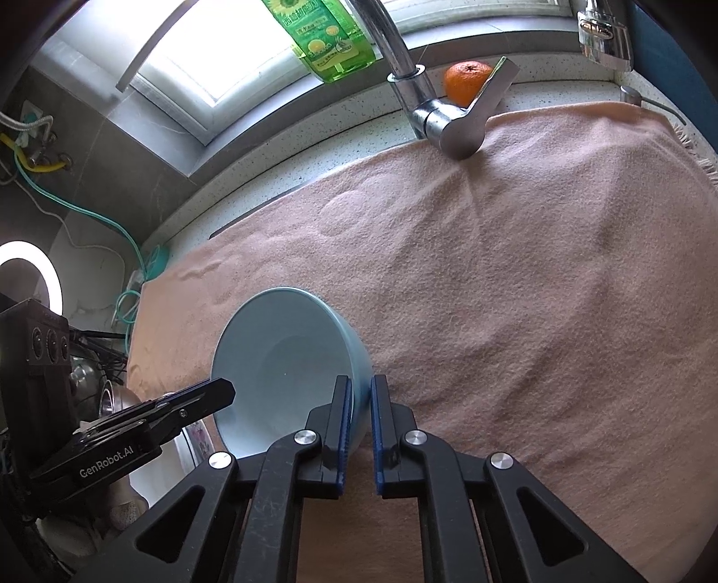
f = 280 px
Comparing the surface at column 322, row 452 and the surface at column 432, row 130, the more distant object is the surface at column 432, row 130.
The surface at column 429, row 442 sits 75 mm from the camera.
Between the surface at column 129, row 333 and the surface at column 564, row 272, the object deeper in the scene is the surface at column 129, row 333.
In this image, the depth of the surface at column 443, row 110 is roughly 171 mm.
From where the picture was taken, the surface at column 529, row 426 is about 119 mm away.
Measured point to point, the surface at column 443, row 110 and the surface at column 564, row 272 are 152 mm apart.
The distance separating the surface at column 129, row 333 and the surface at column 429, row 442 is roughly 719 mm.
